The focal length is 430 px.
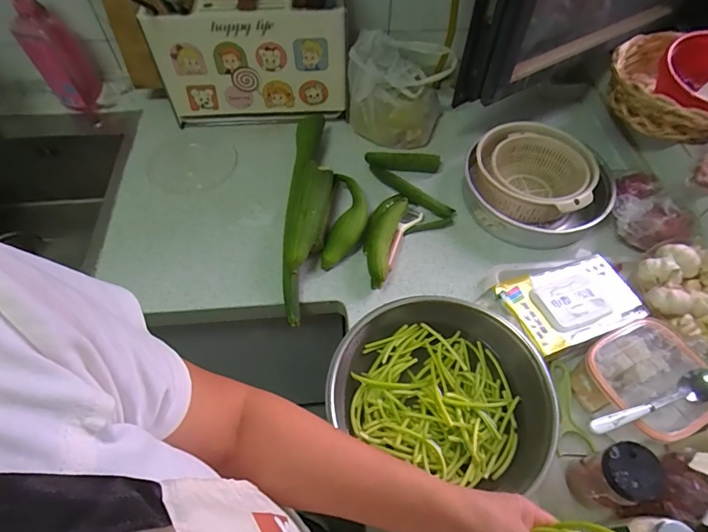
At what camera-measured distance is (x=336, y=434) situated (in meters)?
0.375

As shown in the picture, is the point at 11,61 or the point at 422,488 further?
the point at 11,61

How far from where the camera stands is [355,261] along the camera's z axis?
0.744 m

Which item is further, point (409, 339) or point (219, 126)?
point (219, 126)

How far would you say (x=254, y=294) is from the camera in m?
0.698

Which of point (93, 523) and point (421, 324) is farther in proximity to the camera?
point (421, 324)

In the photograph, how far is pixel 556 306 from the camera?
577 mm

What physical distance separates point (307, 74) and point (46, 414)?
779 millimetres

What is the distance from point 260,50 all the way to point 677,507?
88.1 centimetres

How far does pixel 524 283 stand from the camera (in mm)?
596

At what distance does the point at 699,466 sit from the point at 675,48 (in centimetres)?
67.6

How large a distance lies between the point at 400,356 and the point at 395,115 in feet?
1.673

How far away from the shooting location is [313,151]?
0.951 meters

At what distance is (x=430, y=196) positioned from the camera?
2.641ft

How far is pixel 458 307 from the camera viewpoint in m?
0.555

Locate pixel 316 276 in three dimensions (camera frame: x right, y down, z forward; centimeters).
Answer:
(-6.2, 1.8, 71.8)

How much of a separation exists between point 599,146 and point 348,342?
713 millimetres

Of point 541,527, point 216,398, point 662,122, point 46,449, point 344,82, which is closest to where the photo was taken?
point 46,449

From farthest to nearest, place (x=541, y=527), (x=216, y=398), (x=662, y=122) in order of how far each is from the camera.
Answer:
1. (x=662, y=122)
2. (x=541, y=527)
3. (x=216, y=398)

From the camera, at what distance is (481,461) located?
49.1 centimetres

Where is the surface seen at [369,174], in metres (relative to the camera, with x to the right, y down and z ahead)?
(0.031, -0.181, 0.851)

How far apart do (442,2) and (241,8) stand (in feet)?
1.447

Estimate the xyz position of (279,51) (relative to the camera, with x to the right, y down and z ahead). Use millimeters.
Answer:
(-136, -390, 779)
